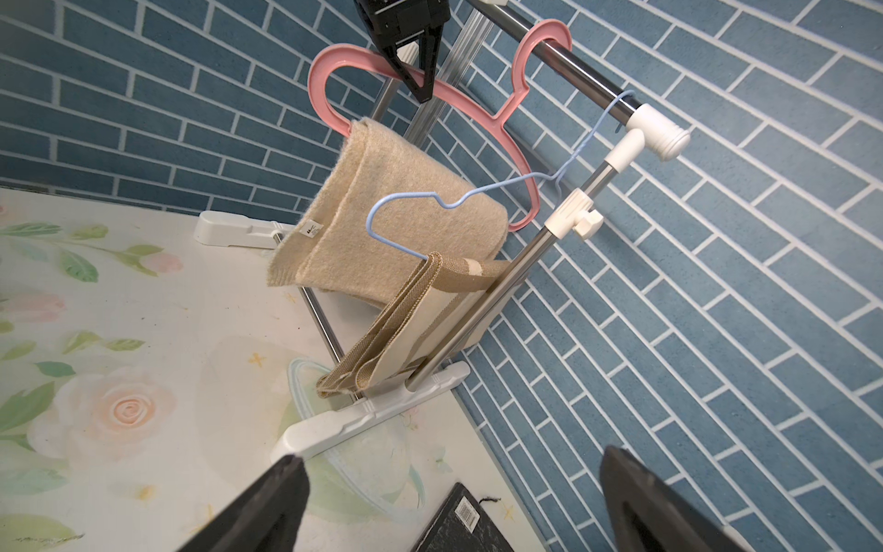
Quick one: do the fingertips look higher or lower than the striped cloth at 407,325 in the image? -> The fingertips are lower in the image.
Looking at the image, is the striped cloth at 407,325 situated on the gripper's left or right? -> Left!
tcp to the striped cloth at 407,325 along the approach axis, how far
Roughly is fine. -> Still 22 cm.
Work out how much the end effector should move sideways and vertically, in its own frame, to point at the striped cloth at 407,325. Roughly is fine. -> Move 4 cm left and 10 cm down.
